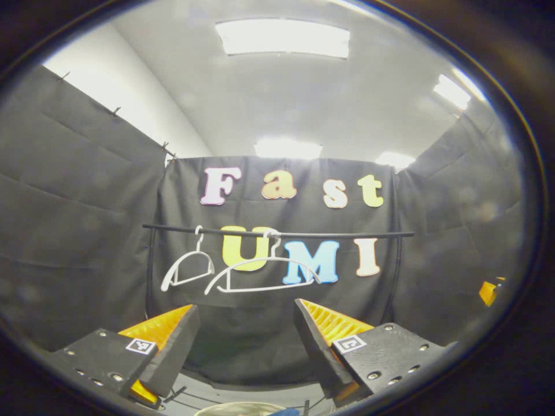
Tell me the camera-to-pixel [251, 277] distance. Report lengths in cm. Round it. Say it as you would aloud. one hundred seven centimetres
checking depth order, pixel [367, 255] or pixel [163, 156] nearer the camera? pixel [367, 255]
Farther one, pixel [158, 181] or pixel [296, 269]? pixel [158, 181]
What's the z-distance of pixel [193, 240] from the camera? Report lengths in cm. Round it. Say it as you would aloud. one hundred fourteen centimetres
